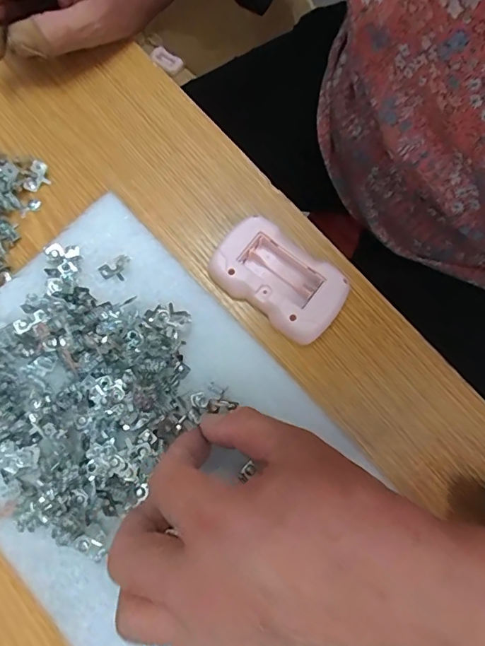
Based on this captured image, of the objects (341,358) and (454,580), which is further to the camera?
(341,358)

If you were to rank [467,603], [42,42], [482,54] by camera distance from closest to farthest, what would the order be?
[467,603], [482,54], [42,42]

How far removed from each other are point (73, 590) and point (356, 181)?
379 mm

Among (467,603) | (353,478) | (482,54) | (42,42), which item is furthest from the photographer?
(42,42)

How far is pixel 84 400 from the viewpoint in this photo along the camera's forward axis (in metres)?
0.261

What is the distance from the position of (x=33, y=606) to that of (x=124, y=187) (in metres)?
0.263

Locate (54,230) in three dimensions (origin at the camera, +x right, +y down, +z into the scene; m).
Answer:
(-0.129, -0.063, 0.309)

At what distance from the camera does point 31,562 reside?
0.254m

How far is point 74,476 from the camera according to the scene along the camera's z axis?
25.6 cm

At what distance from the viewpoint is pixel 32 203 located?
0.314 meters

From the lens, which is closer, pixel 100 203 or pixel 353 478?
pixel 353 478

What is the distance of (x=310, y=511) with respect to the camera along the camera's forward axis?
0.173 m

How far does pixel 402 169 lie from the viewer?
1.111 ft

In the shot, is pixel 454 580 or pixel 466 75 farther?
pixel 466 75

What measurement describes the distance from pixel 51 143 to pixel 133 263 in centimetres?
11.3

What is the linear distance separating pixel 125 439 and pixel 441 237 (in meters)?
0.300

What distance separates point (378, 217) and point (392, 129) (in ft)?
0.327

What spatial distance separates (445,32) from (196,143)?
16.7 cm

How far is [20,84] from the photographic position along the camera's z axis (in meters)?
0.336

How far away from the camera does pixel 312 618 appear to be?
165 millimetres

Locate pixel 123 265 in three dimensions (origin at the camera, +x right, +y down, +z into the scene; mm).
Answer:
(-77, -37, 291)

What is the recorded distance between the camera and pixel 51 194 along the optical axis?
31.5cm

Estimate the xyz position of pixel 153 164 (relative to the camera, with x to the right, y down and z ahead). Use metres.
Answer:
(-0.063, -0.112, 0.318)
